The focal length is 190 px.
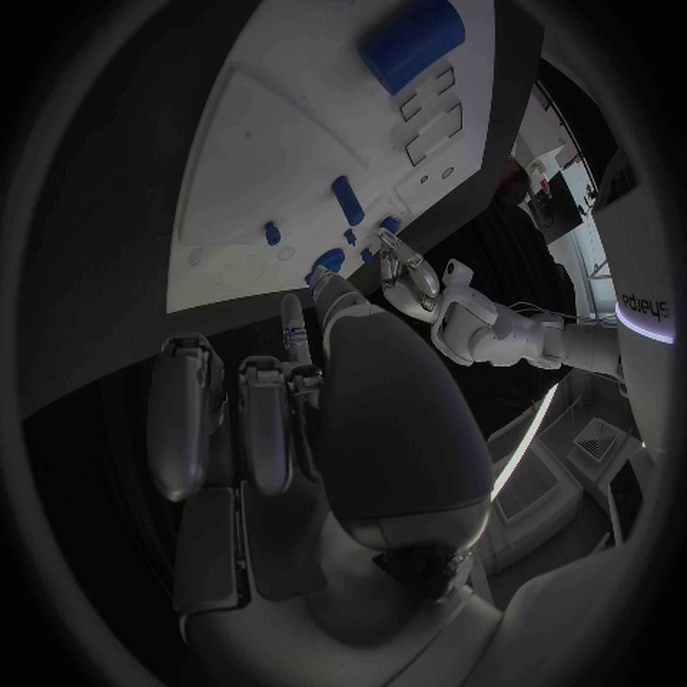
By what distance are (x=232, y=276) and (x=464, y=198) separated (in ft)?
1.71

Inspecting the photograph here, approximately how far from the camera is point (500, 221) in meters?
0.96

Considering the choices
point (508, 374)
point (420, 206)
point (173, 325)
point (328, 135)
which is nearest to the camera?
point (328, 135)

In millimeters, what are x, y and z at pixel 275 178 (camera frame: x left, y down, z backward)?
(48, -99, -119)

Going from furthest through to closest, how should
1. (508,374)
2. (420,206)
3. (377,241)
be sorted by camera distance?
(508,374) → (377,241) → (420,206)

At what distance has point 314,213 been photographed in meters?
0.18

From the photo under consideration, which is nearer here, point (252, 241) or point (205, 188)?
point (205, 188)

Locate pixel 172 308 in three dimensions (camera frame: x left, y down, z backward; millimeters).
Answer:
(205, -34, -182)

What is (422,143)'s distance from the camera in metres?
0.14

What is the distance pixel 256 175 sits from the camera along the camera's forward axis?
0.11 m

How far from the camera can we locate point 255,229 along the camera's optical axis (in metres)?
0.15

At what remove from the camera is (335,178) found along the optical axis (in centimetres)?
15.1

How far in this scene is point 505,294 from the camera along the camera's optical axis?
3.200 feet

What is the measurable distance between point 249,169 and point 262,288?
200 millimetres

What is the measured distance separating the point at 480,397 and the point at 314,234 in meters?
1.28

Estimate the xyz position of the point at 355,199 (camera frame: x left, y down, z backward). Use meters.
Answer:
(-0.015, -0.103, -0.154)

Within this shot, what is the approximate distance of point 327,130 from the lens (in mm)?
109

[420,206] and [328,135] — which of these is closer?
[328,135]

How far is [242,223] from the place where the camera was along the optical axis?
13.8 centimetres

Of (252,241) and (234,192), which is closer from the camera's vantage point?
(234,192)

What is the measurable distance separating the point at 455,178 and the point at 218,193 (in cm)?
35.8

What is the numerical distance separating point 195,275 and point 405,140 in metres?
0.24

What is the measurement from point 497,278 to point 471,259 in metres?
0.21
